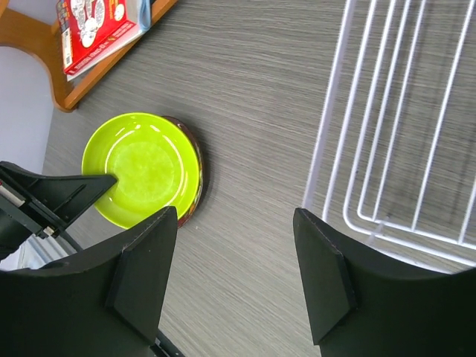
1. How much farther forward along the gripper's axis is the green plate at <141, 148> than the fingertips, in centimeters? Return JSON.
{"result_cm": 18.9}
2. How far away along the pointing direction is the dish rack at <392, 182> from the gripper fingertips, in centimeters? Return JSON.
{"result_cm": 7.8}
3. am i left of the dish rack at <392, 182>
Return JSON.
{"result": true}
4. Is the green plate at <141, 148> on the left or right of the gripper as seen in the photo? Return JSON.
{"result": "left"}
